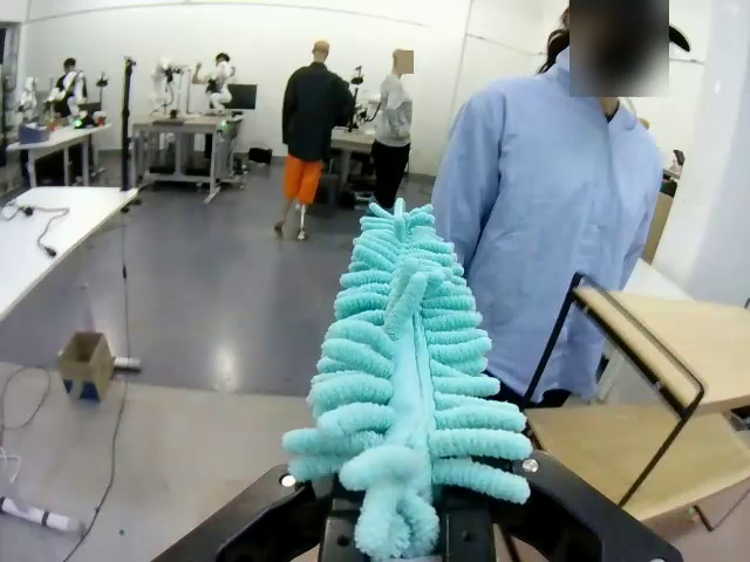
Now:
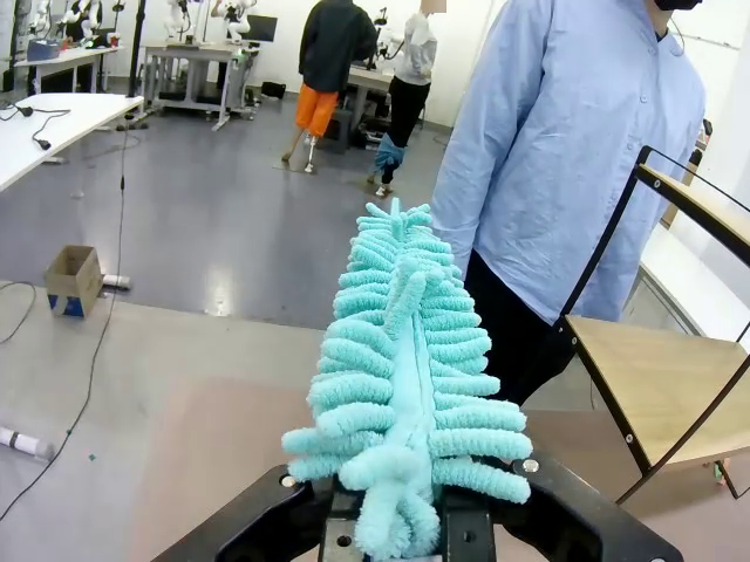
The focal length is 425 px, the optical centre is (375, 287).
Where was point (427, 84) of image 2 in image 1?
[406, 145]
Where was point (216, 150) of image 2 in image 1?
[209, 223]
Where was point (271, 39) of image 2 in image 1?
[253, 106]
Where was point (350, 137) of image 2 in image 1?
[339, 199]
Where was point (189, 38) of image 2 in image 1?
[173, 112]
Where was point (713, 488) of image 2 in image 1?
[685, 527]
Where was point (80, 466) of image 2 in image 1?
[111, 541]
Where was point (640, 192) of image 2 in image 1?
[599, 270]
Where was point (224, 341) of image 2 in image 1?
[235, 416]
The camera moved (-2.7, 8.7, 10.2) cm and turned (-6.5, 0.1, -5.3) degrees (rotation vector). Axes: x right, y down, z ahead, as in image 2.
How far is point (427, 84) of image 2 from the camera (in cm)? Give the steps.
Same point in image 1: (406, 145)
Lens distortion: too large to triangulate
Estimated depth ≈ 288.5 cm
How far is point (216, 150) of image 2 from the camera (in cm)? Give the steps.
Same point in image 1: (209, 223)
Lens distortion: too large to triangulate
Estimated depth ≈ 348.8 cm
